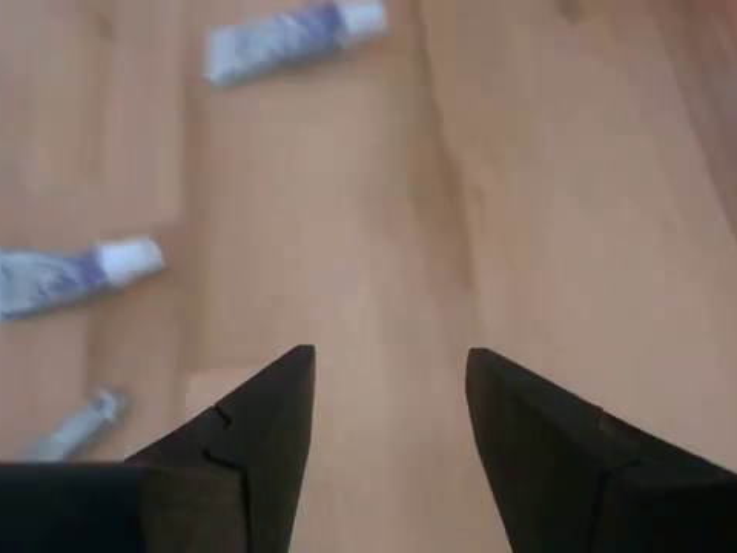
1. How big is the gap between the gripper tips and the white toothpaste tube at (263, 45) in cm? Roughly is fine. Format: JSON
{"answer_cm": 22}
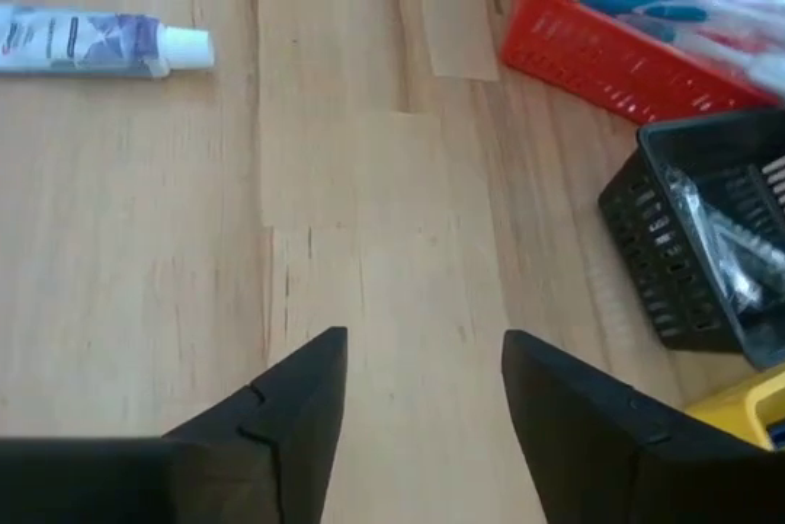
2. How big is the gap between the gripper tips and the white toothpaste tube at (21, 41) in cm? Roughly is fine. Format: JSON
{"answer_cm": 21}
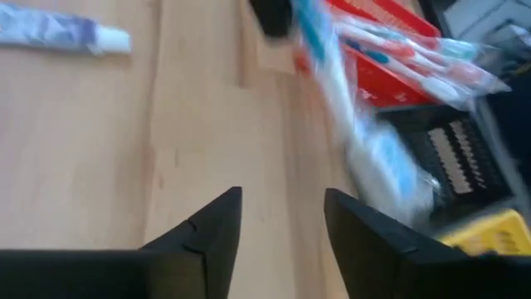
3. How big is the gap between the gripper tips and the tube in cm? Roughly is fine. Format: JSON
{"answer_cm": 21}
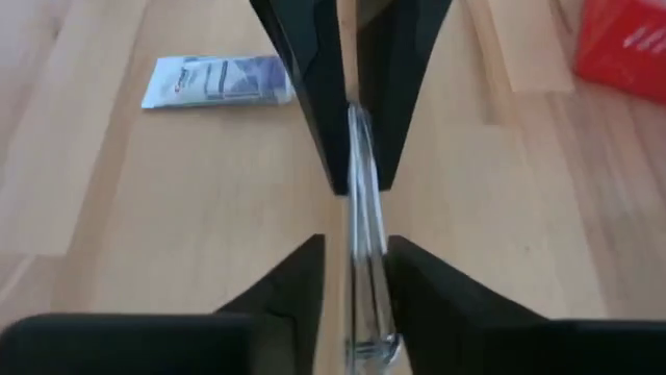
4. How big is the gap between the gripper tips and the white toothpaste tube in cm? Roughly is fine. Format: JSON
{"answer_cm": 13}
